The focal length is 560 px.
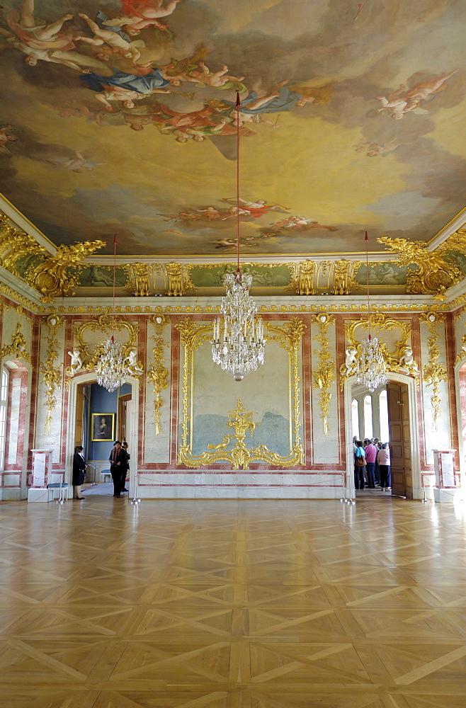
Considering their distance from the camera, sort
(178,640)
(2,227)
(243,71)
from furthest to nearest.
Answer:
(2,227), (243,71), (178,640)

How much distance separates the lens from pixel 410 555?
714 cm

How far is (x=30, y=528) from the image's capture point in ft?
30.3

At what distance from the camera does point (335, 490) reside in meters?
13.7

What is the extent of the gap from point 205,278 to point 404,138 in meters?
7.24

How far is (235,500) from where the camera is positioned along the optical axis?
1338cm

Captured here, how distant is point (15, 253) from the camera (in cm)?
1211

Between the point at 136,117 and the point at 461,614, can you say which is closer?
the point at 461,614

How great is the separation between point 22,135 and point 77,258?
18.6ft

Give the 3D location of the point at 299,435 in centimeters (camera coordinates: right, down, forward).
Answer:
(163, 200, 1392)

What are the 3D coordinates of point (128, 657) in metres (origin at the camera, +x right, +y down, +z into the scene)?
(-0.71, 2.07, 3.85)

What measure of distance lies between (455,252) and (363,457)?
263 inches

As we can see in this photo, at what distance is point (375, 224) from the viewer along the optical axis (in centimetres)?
1155

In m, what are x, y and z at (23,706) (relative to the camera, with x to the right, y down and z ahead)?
(-1.17, 1.98, 3.17)

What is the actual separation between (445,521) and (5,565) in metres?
7.35

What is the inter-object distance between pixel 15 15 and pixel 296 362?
10068 millimetres

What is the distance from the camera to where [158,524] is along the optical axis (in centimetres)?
966

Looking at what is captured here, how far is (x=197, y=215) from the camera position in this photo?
11.0 meters

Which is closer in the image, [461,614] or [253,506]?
[461,614]

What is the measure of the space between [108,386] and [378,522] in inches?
242

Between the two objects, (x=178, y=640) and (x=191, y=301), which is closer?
(x=178, y=640)

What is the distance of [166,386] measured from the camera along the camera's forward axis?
1416 cm

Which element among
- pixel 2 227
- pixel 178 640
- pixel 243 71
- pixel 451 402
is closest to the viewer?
pixel 178 640
